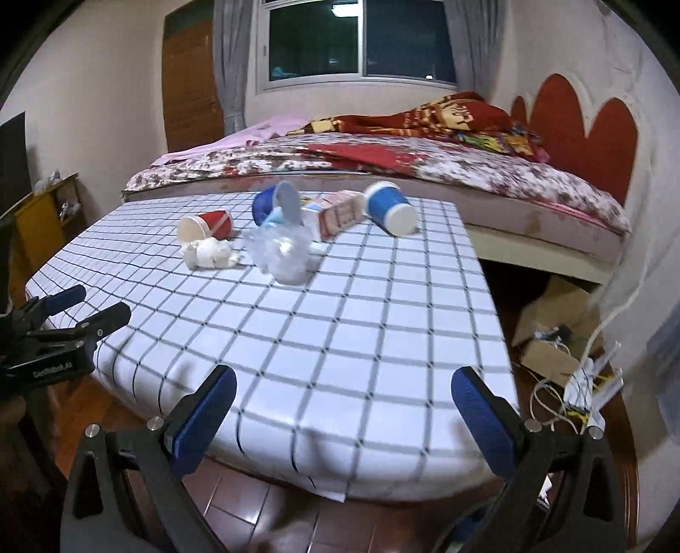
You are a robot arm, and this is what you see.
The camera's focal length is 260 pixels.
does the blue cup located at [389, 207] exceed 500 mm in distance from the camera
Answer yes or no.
no
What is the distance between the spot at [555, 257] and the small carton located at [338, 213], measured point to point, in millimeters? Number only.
687
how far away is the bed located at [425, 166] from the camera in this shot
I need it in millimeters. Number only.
557
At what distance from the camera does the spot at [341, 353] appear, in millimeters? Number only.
217
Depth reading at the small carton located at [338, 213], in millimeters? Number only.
384
